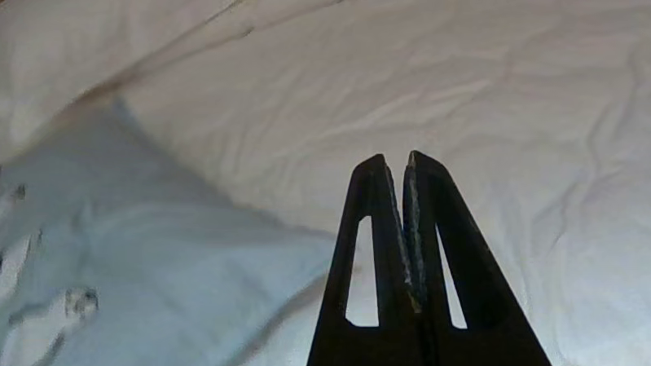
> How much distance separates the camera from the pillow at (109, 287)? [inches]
approx. 19.8 in
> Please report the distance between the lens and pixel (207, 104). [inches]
approx. 40.7 in
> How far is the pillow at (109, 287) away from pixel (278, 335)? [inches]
approx. 7.2 in
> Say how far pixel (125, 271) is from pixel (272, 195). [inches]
approx. 11.6 in
